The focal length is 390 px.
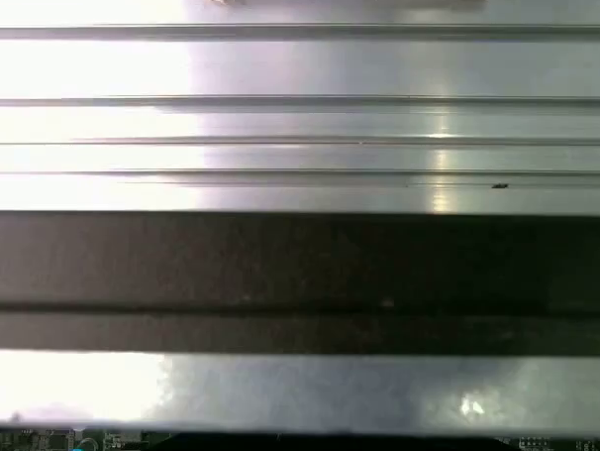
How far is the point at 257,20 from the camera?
21.3 cm

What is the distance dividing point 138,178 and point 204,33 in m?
0.087

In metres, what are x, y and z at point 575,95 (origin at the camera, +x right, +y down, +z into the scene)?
(0.149, -0.070, 0.212)

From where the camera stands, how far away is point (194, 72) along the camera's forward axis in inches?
8.37

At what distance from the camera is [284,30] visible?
214 mm

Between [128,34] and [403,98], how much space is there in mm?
154

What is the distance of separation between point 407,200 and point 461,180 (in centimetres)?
3.1

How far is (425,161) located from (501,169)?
0.134 ft

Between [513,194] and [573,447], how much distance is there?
12.2cm

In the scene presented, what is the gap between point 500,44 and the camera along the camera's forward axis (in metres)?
0.213

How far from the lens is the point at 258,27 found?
21.4 centimetres

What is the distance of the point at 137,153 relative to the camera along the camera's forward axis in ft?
0.702

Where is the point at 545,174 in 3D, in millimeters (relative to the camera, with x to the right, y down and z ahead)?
(131, -27, 209)

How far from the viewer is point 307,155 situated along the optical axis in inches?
8.41

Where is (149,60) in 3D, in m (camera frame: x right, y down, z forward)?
(-0.082, -0.089, 0.213)

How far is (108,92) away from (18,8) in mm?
67

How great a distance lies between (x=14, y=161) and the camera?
212mm

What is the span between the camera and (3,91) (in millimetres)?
212
